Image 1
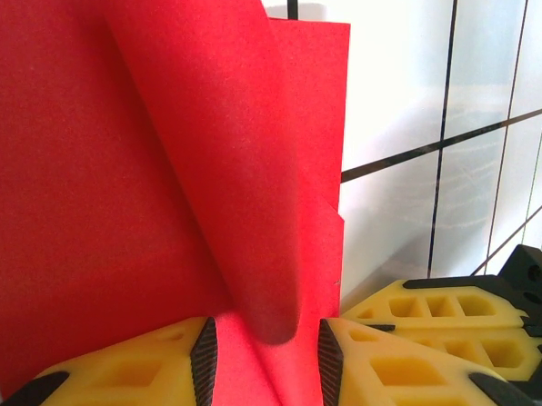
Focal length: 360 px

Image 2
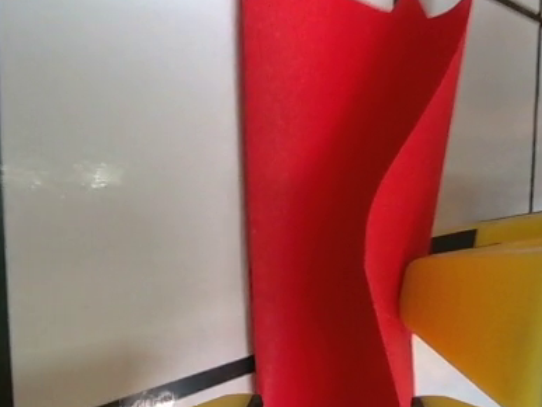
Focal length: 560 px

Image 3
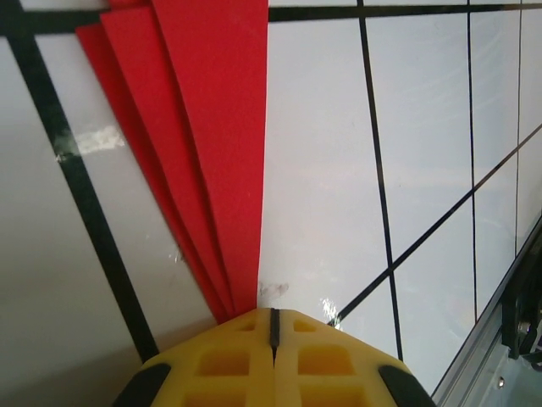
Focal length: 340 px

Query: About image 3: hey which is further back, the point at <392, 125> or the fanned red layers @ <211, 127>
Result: point at <392, 125>
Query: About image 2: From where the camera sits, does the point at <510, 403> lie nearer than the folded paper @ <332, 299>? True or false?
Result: True.
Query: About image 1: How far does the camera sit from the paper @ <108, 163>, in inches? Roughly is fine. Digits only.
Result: 3
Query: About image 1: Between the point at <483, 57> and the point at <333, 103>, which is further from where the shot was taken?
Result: point at <483, 57>
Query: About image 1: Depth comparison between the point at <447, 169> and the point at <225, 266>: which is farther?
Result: point at <447, 169>
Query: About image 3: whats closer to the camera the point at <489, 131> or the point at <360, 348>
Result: point at <360, 348>
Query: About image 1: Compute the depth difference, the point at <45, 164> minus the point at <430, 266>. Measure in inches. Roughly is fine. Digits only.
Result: -5
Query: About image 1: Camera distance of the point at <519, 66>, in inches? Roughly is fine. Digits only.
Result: 9
